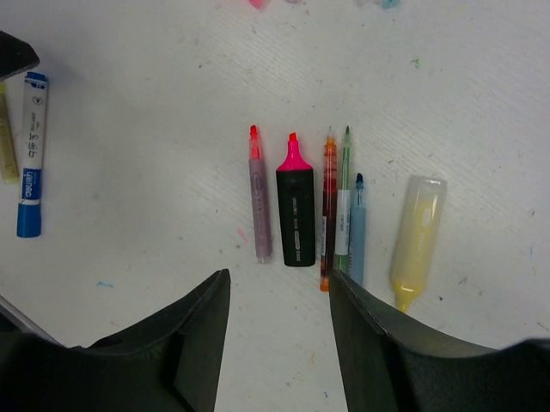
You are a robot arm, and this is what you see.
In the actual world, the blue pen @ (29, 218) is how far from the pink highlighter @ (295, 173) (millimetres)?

243

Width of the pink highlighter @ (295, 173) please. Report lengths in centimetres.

2.6

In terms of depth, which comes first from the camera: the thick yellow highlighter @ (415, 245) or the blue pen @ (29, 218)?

thick yellow highlighter

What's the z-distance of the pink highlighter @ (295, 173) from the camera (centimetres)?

24.1

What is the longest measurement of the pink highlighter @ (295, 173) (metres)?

0.098

